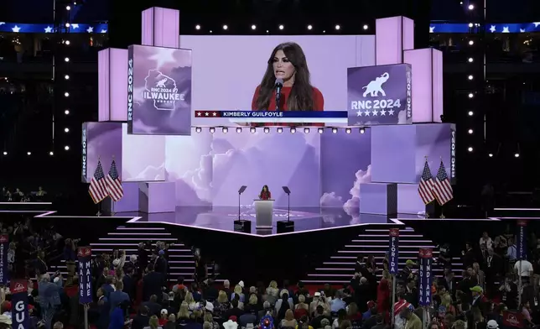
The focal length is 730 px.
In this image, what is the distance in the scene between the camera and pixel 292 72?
2942cm

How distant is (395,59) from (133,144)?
1024 cm

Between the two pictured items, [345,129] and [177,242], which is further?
[345,129]

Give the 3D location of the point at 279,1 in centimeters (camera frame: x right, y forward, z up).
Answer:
(40, 3039, 678)

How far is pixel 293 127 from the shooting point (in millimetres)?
28094

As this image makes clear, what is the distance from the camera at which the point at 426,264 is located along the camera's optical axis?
12312mm

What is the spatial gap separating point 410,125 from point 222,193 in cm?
824

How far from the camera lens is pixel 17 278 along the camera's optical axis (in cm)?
2184

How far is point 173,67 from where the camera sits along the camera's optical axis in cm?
2645

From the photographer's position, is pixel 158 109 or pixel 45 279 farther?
pixel 158 109

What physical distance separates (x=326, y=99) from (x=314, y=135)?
1612 mm

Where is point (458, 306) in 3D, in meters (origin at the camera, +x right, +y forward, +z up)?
(3.52, 13.66, -2.66)

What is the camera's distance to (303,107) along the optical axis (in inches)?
1151

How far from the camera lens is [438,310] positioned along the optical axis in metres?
13.5

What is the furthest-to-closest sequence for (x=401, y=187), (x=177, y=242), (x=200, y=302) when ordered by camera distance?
(x=401, y=187), (x=177, y=242), (x=200, y=302)

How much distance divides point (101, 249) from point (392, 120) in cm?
1096

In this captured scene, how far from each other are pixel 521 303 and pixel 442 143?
1174 centimetres

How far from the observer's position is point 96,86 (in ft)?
120

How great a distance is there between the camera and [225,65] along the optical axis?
29453 mm

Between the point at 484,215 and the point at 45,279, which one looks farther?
the point at 484,215

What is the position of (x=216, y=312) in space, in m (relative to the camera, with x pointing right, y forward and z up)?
(-1.04, 14.25, -2.89)

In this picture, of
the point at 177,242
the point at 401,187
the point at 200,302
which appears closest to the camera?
the point at 200,302

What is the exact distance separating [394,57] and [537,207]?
8424mm
